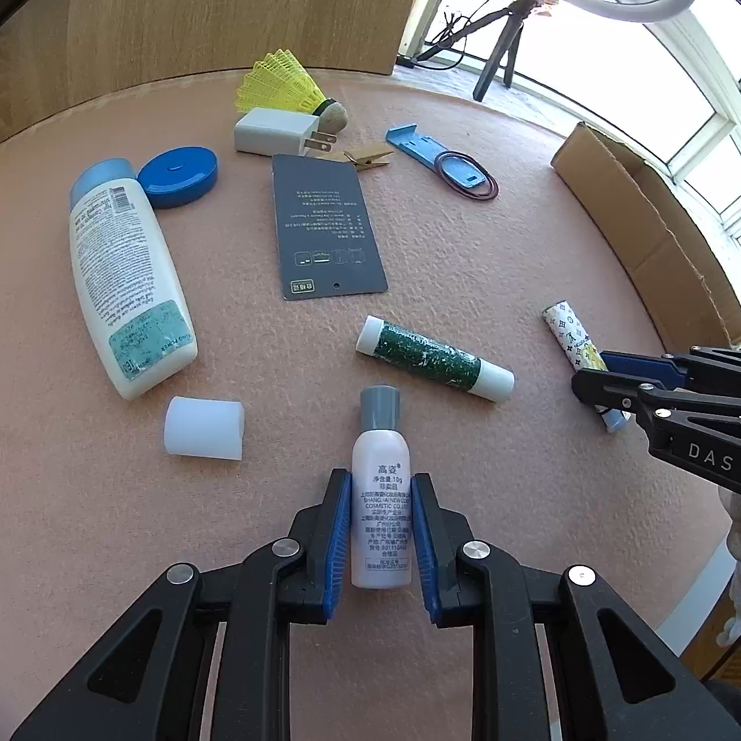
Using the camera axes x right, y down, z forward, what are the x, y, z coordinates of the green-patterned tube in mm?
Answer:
20, -11, 139
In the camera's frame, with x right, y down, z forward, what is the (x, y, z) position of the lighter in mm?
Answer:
105, -33, 175
